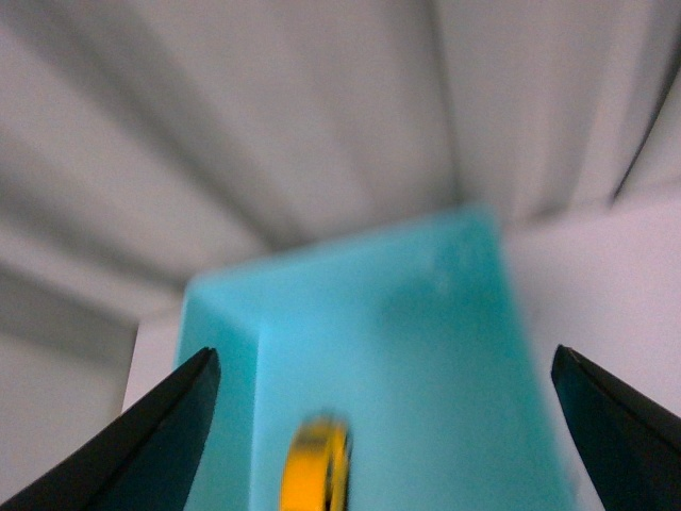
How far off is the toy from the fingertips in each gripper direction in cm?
Roughly 2.4 cm left, 19.1 cm down and 9.9 cm forward.

